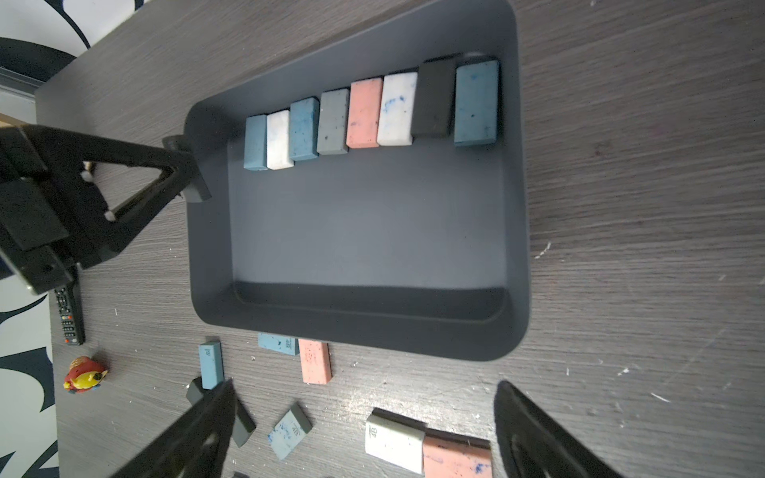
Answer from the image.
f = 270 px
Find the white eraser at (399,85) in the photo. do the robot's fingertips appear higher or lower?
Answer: In the photo, the robot's fingertips appear lower than the white eraser at (399,85).
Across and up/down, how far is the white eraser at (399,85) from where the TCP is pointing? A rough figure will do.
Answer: Lining the jaws up with the white eraser at (399,85) requires a translation of 2 centimetres to the right and 9 centimetres up.
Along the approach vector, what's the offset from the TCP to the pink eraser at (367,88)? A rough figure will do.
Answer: Depth-wise, along the approach, the pink eraser at (367,88) lies in front of the fingers by 16 centimetres.
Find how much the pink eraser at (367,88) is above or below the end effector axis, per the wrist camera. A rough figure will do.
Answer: In the gripper frame, the vertical correction needed to align with the pink eraser at (367,88) is 9 centimetres up.
